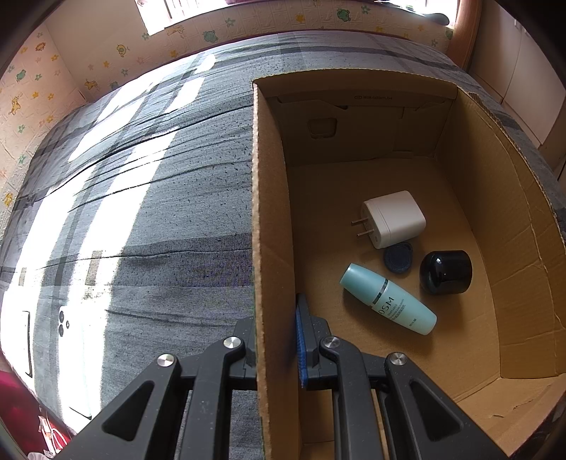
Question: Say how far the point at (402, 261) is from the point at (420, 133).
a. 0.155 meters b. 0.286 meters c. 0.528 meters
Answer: a

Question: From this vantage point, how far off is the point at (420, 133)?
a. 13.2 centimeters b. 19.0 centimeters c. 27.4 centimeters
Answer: b

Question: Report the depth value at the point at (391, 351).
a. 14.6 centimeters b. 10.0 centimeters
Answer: a

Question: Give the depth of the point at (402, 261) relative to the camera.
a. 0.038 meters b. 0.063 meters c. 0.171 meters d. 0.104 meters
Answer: c

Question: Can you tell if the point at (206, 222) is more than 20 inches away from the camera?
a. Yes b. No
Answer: b

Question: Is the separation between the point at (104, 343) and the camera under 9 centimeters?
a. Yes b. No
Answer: b

